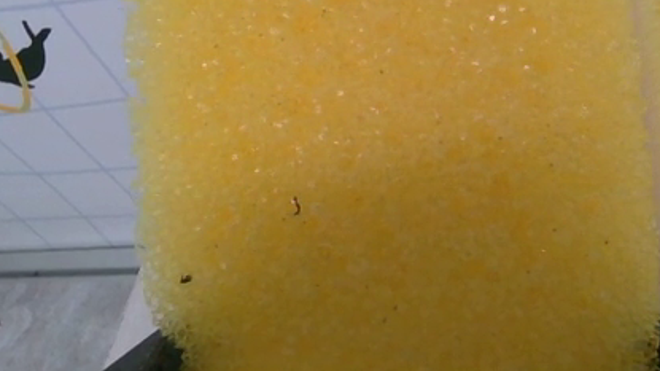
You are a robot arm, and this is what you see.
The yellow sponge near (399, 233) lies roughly 25 mm from the fingertips.
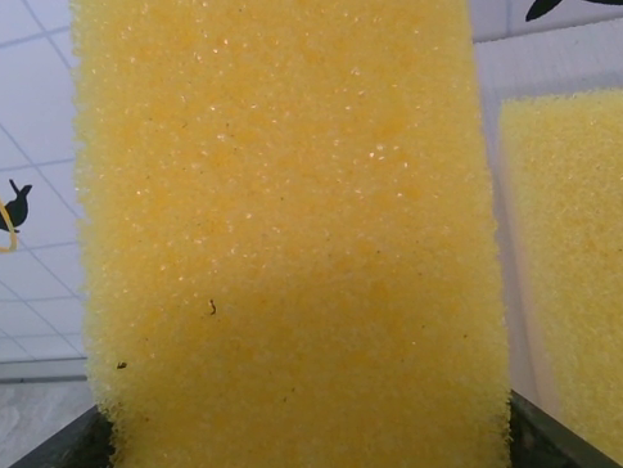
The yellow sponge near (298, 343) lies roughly 24 mm from the fingertips.
